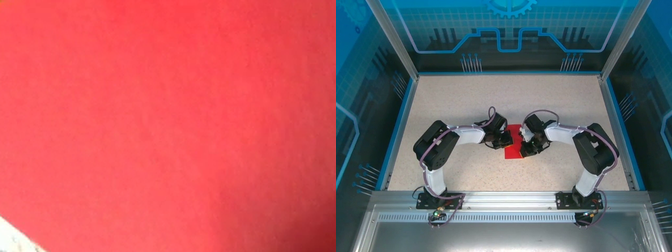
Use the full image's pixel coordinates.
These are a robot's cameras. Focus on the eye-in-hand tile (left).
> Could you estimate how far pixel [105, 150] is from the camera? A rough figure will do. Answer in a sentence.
From the viewpoint of this photo, pixel [105, 150] is 4 inches away.
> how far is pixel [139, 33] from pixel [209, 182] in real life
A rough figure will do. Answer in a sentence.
The distance from pixel [209, 182] to pixel [139, 33] is 1 inch.
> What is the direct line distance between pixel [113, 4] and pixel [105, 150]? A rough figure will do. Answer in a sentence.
The Euclidean distance from pixel [113, 4] to pixel [105, 150] measures 1 inch.
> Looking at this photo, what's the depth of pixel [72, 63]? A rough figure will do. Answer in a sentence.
From the look of it, pixel [72, 63] is 4 inches from the camera.
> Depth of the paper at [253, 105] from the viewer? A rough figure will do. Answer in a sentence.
The paper at [253, 105] appears at a camera distance of 3 inches.
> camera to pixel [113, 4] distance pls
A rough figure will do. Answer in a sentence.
The distance from the camera to pixel [113, 4] comes out to 3 inches.
